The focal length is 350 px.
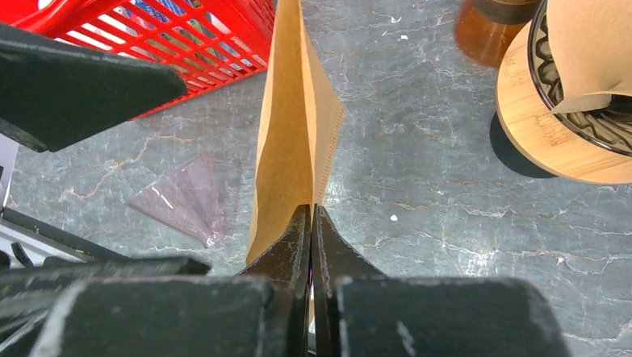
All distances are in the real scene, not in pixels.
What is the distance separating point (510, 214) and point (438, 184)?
0.073 metres

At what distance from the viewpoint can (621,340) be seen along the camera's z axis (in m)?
0.305

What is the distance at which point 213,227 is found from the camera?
0.447 metres

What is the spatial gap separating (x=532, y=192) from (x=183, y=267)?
345 millimetres

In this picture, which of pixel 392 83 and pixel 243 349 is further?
pixel 392 83

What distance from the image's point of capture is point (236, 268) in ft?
1.417

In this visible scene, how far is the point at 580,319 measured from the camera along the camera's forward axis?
0.315 metres

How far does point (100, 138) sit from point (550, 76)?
57.0 cm

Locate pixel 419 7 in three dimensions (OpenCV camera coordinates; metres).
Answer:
(0.116, -0.192, 0.386)

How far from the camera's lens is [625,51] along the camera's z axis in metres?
0.133

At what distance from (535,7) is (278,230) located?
271mm

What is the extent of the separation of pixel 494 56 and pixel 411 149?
0.121 metres

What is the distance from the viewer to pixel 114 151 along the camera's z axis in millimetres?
514

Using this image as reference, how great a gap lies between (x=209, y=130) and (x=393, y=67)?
0.248 metres

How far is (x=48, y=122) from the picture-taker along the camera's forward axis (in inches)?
5.51

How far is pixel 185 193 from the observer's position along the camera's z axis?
0.466 meters

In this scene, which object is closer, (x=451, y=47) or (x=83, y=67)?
(x=83, y=67)

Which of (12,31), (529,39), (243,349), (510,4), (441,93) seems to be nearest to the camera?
(243,349)

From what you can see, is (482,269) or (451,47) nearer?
(482,269)

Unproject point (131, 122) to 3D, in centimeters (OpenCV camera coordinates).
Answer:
(-27.0, -8.2, 50.8)

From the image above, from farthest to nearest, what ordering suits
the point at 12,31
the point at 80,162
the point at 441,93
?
1. the point at 80,162
2. the point at 441,93
3. the point at 12,31

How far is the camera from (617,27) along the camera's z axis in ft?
0.442

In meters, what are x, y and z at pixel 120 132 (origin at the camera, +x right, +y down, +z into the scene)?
(-0.290, -0.068, 0.513)
